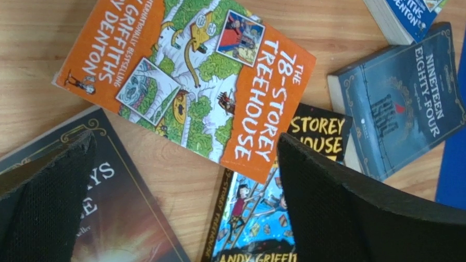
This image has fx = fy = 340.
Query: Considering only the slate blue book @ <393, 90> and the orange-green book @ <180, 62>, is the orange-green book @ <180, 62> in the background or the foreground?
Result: the foreground
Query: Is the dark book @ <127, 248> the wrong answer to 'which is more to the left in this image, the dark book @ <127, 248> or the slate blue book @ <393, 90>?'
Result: no
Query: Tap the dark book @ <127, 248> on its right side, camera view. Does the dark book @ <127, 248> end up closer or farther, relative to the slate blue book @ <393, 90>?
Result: farther
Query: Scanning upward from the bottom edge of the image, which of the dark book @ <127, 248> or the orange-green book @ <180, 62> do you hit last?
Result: the orange-green book
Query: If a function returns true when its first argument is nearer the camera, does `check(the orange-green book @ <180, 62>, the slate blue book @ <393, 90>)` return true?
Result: yes
